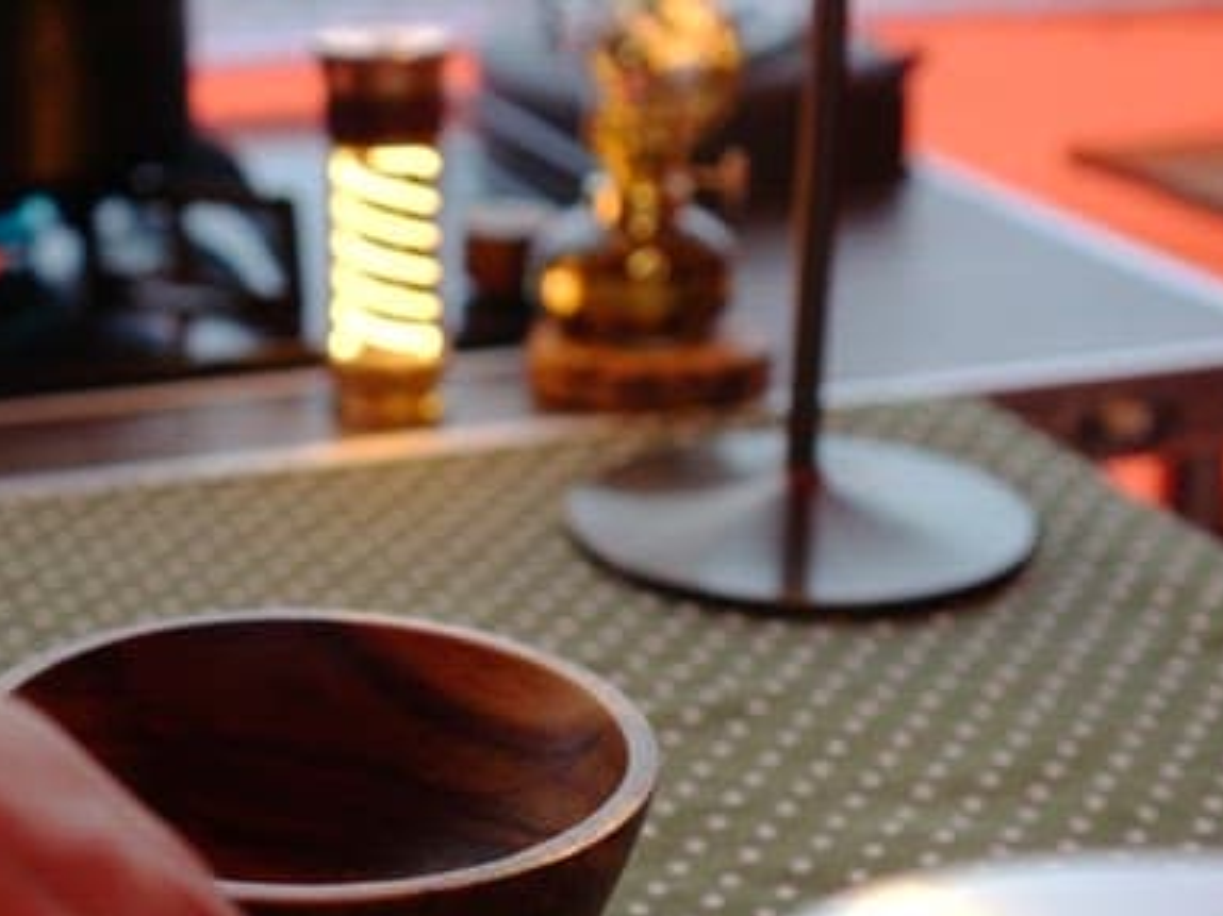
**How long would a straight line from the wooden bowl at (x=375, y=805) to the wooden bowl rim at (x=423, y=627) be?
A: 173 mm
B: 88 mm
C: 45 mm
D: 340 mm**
C

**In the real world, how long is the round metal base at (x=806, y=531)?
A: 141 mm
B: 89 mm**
A

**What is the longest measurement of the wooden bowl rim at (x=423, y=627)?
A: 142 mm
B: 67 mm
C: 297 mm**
A

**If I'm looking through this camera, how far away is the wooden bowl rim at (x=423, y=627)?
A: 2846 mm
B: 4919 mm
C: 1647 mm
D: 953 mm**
D

